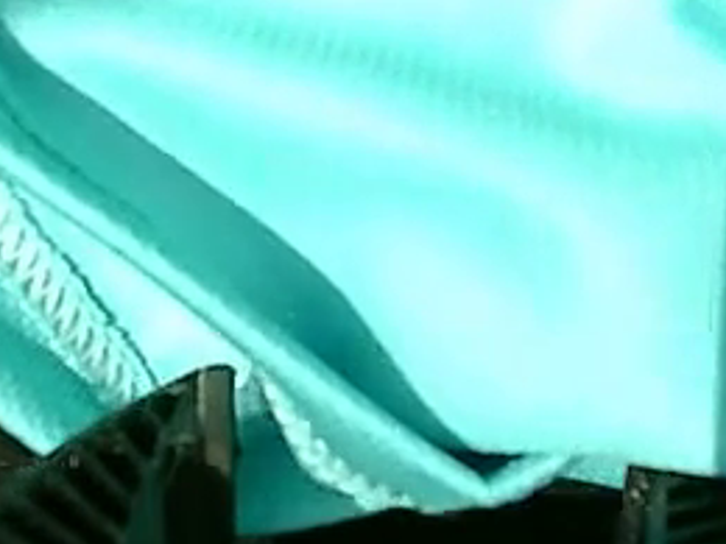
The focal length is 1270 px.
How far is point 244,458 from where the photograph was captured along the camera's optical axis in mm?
130

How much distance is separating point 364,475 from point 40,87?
0.049 metres

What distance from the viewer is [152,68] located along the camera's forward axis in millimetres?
115

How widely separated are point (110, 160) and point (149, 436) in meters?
0.026

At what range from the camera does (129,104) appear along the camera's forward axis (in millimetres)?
118

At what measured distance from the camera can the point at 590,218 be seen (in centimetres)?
11.7

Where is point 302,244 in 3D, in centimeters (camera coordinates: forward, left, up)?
(12.3, 0.6, 0.3)

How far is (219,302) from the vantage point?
0.118 metres

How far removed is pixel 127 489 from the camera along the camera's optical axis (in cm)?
11.0

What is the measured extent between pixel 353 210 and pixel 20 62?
3.4cm

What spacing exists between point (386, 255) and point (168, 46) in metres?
0.029

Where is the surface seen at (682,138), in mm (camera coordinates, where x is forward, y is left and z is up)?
(117, -29, 12)

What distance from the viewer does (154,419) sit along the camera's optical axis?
4.61 inches

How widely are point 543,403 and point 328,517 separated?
1.05 inches

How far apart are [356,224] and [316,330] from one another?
0.036 feet

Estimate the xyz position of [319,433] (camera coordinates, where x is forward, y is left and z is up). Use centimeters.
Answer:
(12.4, 0.4, -1.6)

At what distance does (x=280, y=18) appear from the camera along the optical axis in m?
0.113

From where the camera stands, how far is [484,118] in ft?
0.382
